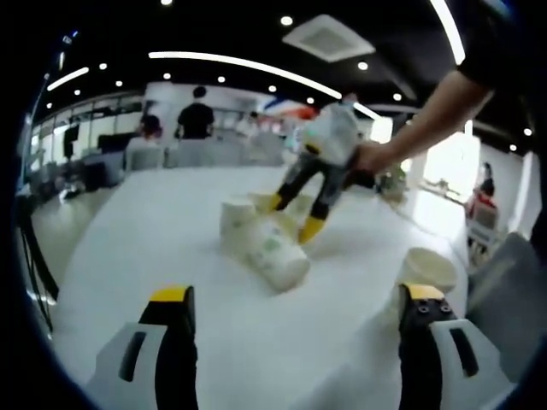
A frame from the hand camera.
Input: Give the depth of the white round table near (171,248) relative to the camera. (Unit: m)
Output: 0.251 m
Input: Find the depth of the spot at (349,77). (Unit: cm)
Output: 331.4 cm
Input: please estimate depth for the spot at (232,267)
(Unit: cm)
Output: 24.4 cm
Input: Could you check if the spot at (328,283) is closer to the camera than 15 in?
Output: Yes
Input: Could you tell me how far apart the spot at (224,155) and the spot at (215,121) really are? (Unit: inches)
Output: 154.7 in
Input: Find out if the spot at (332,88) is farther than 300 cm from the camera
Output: Yes
